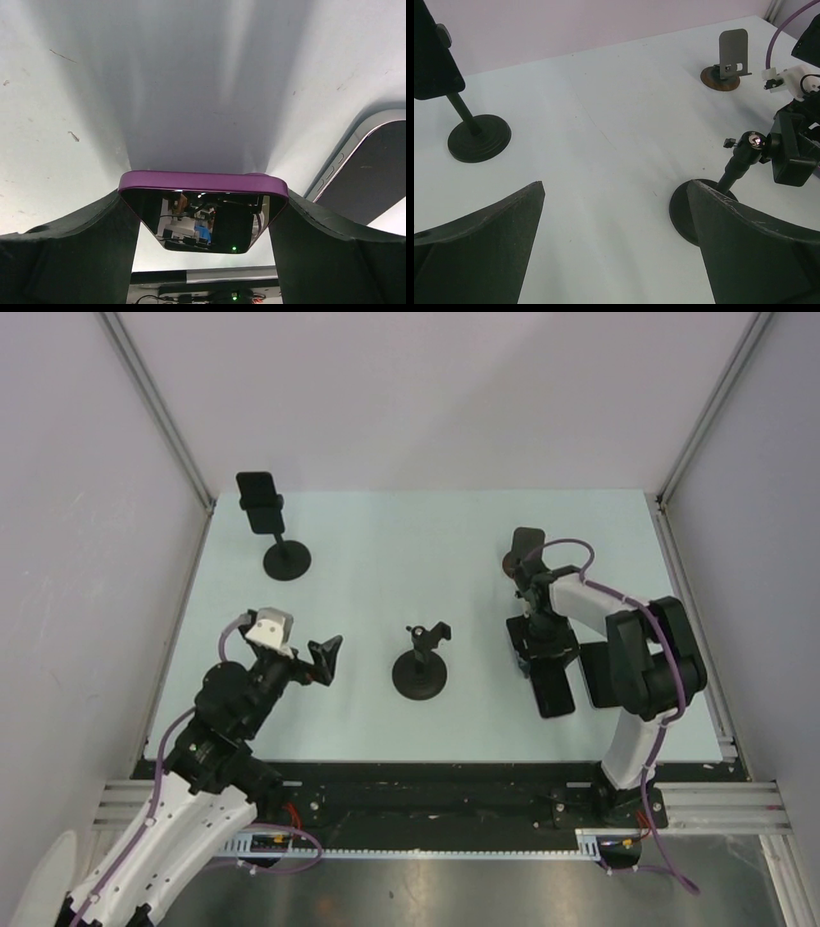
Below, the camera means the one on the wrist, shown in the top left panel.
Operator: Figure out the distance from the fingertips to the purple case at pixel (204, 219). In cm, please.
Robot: Around 2.2 centimeters, I'd say.
